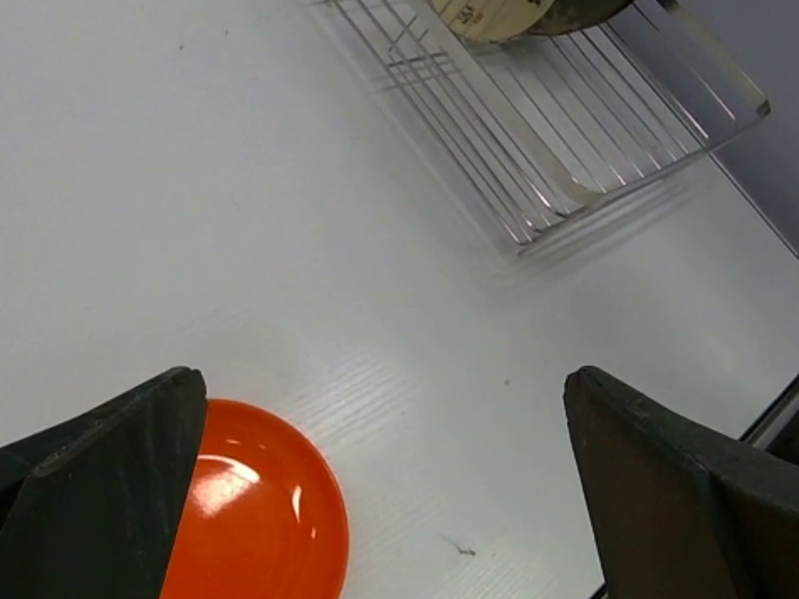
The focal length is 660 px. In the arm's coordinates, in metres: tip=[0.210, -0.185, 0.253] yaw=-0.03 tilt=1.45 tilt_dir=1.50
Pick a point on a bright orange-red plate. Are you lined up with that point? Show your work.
Bright orange-red plate: at (259, 556)
Spot straight below the gripper: (227, 560)
Gap right in the image ~ 0.016 m
Gap up in the image ~ 0.003 m
Image right, in the arm's axes = (cos(yaw), sin(yaw)) = (cos(-0.03), sin(-0.03)) = (1.000, -0.030)
Image up, in the arm's axes = (-sin(yaw), cos(yaw)) = (0.030, 1.000)
Move = gap right * image right + gap up * image up = 0.016 * (1.000, -0.030) + 0.003 * (0.030, 1.000) = (0.016, 0.003) m
Goal = tip + move = (0.210, -0.185) + (0.016, 0.003) = (0.226, -0.182) m
Distance to move = sqrt(0.016**2 + 0.003**2) = 0.016 m
Lined up (within 0.02 m)? 0.016 < 0.02, so yes
